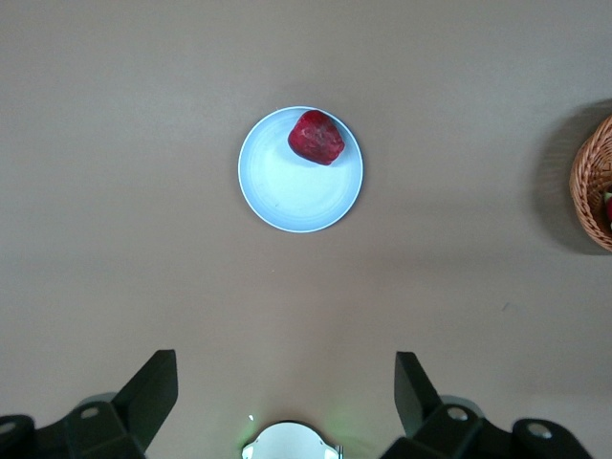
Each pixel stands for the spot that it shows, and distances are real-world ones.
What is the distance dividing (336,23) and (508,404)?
73.5cm

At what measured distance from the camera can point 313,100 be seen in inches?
23.10

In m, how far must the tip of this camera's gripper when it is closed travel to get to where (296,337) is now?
0.530

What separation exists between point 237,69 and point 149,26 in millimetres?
151

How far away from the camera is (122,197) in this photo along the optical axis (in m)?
0.635

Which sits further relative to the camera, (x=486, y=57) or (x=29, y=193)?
(x=29, y=193)

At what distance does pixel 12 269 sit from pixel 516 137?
90.5 cm

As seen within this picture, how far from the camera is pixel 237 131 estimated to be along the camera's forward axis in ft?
1.974

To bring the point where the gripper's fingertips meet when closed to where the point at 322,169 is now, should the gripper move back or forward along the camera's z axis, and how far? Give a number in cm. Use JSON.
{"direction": "forward", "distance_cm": 44.0}

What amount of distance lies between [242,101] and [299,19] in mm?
151

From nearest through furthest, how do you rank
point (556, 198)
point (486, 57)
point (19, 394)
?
point (486, 57), point (556, 198), point (19, 394)

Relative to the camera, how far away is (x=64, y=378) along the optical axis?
721mm

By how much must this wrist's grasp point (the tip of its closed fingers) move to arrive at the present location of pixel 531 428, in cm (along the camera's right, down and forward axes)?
(6.9, -1.1, -6.7)

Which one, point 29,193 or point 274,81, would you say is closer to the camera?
point 274,81

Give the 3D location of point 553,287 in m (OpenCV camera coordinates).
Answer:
(0.423, 0.093, 0.637)

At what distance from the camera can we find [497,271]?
24.99 inches

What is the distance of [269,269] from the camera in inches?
25.65

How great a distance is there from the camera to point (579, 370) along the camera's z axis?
66.9 centimetres

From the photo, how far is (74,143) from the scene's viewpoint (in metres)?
0.618

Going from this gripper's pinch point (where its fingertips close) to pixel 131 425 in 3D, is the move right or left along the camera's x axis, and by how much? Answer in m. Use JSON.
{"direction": "left", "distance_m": 0.045}

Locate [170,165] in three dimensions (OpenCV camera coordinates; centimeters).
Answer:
(-23.2, -11.3, 61.9)

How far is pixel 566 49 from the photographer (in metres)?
0.554

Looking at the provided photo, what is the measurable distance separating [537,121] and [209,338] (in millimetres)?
667

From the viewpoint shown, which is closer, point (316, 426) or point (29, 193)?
point (29, 193)

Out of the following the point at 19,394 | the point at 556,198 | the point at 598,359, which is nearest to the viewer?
the point at 556,198

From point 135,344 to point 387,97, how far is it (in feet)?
2.072

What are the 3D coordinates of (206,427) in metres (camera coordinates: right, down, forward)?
(-0.205, 0.387, 0.732)
